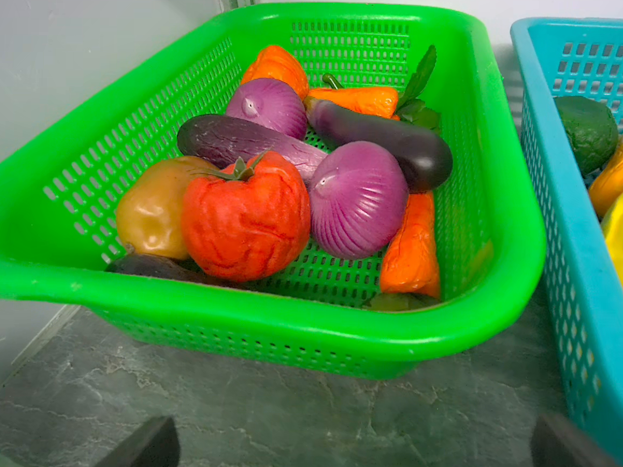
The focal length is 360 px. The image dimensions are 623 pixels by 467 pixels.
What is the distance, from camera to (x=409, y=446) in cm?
17.7

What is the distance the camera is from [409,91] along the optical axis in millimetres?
334

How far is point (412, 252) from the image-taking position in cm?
21.1

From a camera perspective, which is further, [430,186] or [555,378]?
[430,186]

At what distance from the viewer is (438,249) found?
240 mm

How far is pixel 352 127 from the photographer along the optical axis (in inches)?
12.14

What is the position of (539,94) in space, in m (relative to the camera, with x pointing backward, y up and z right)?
(-0.194, 0.074, 0.131)

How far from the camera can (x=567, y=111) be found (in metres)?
0.273

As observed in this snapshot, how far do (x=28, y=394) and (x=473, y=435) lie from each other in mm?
245

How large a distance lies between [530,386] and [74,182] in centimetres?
28.1

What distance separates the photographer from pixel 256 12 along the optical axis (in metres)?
0.392

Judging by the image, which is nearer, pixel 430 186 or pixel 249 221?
pixel 249 221

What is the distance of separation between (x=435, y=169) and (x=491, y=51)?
104mm

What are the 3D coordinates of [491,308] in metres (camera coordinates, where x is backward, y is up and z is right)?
(-0.114, -0.023, 0.060)

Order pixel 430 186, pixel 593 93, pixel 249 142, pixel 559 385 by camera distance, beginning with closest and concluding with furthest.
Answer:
pixel 559 385, pixel 430 186, pixel 249 142, pixel 593 93

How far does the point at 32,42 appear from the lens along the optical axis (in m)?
0.255

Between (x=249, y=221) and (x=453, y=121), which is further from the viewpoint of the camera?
(x=453, y=121)

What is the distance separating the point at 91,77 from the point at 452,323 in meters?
0.311

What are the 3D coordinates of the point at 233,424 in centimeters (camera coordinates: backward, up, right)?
(-19.5, -9.3, -4.0)

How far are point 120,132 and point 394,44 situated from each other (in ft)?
0.909

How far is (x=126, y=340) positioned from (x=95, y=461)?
0.208 ft

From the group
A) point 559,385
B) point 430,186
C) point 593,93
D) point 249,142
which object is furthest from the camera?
point 593,93

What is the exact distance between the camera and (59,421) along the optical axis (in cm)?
20.8
